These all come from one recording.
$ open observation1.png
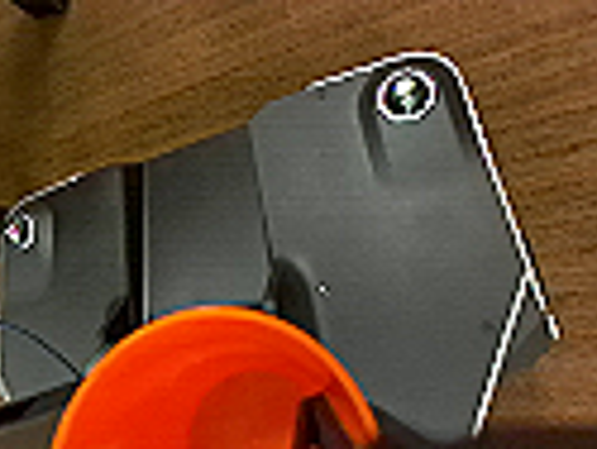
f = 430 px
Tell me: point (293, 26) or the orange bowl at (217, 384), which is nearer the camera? orange bowl at (217, 384)
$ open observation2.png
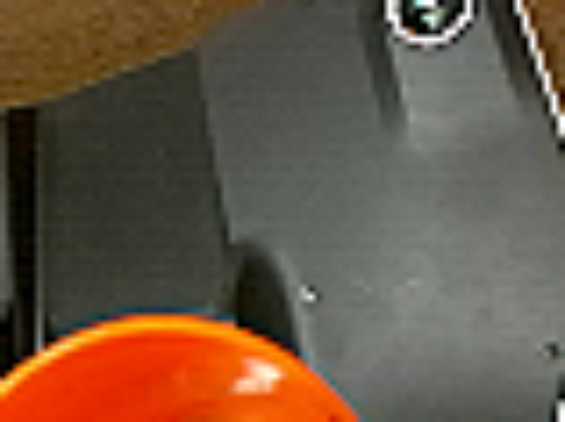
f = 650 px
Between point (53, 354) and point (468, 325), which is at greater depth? point (468, 325)
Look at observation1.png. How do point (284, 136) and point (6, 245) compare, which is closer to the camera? point (284, 136)
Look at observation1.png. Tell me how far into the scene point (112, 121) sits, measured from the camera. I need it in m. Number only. 0.856
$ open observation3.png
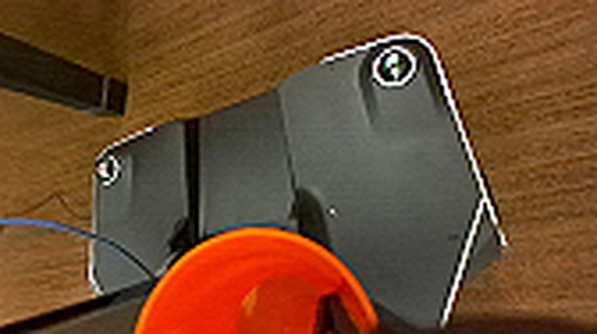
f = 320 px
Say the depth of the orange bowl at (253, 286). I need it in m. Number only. 0.159
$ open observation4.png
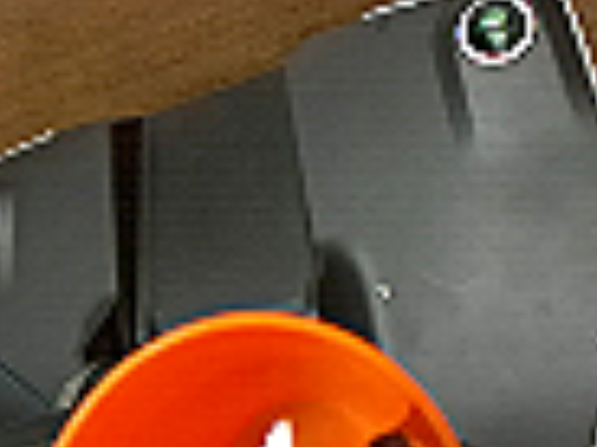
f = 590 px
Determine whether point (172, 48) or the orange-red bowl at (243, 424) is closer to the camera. orange-red bowl at (243, 424)
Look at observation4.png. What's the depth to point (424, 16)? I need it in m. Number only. 0.460
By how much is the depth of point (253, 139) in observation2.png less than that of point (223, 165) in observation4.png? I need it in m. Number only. 0.090
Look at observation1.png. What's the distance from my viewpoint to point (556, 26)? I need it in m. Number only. 0.584
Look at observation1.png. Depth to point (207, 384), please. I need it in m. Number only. 0.145
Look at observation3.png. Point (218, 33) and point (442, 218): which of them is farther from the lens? point (218, 33)
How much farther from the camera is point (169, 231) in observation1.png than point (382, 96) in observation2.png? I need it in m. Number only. 0.109
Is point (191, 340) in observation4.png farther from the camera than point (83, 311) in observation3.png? nope
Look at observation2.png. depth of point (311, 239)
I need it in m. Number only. 0.445
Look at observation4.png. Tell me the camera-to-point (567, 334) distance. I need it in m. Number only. 0.376
